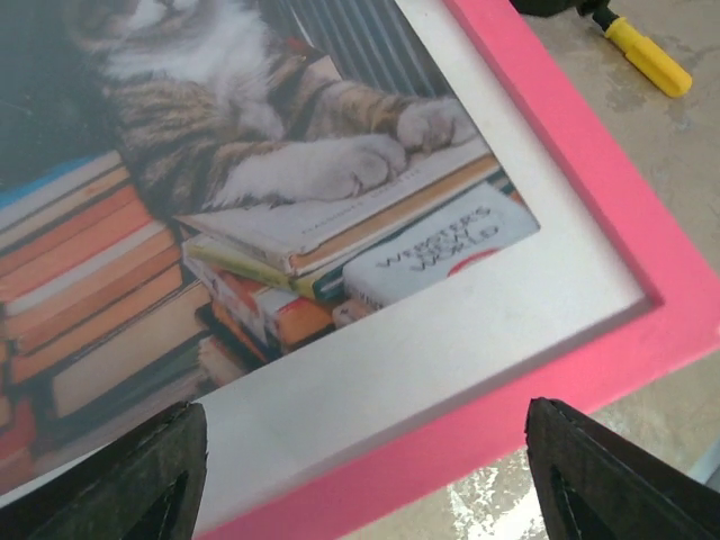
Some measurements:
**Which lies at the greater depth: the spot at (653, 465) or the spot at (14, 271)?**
the spot at (14, 271)

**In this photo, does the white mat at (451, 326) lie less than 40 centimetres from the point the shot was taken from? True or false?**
true

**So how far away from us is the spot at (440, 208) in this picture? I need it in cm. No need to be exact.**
18 centimetres

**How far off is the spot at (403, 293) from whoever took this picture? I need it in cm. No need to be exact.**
17 centimetres

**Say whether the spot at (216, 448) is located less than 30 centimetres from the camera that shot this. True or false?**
true

